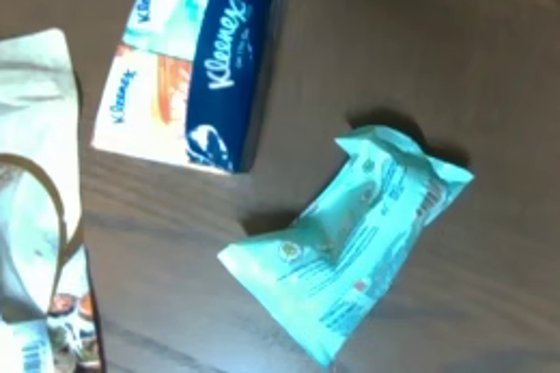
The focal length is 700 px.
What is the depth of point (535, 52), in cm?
39.8
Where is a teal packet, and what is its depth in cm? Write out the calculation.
Location: (317, 270)
Edge pixels: (269, 313), (426, 156)
Apparent size = sqrt((426 - 269)^2 + (313 - 156)^2) = 222 px
True size ≈ 11.5 cm
Distance = focal length * true size / apparent size = 700 * 11.5 / 222 = 36.3 cm
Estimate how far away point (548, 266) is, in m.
0.388
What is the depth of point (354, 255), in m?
0.350
